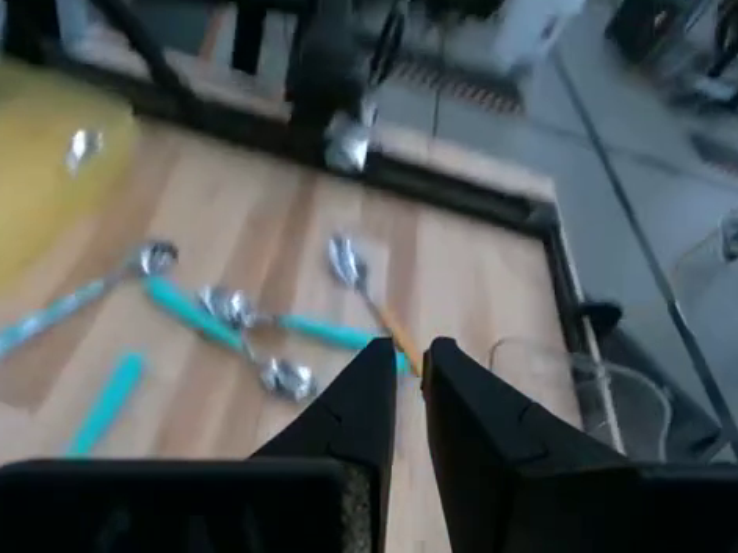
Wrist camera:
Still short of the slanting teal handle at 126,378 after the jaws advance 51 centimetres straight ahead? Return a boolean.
false
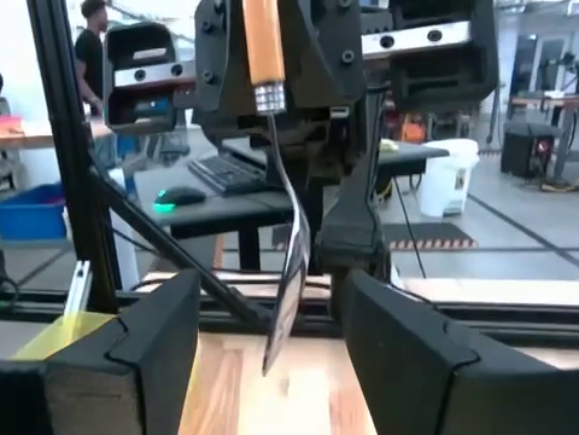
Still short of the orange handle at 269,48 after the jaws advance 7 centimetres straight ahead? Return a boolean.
false
